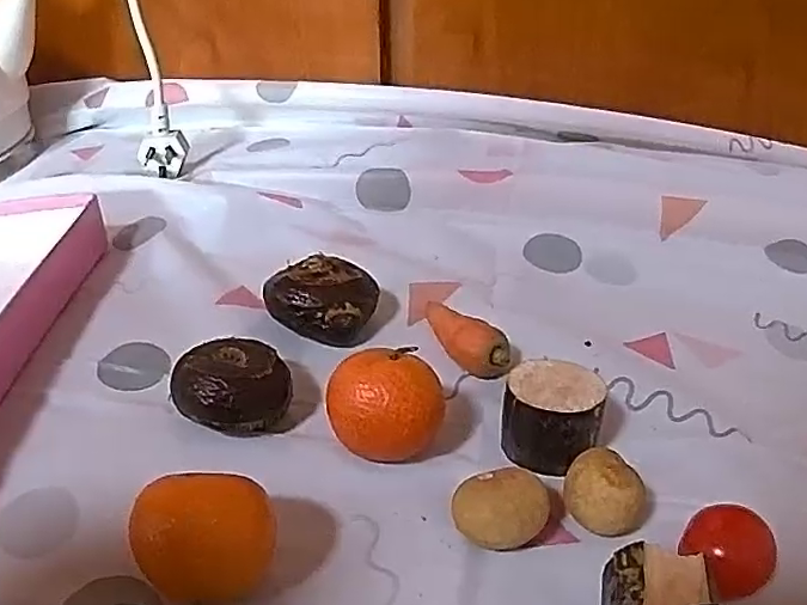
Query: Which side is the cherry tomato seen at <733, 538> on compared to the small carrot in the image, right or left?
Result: Right
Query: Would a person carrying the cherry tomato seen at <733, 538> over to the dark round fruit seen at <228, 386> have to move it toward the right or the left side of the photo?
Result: Left
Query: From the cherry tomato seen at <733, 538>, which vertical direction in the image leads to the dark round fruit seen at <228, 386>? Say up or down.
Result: Up
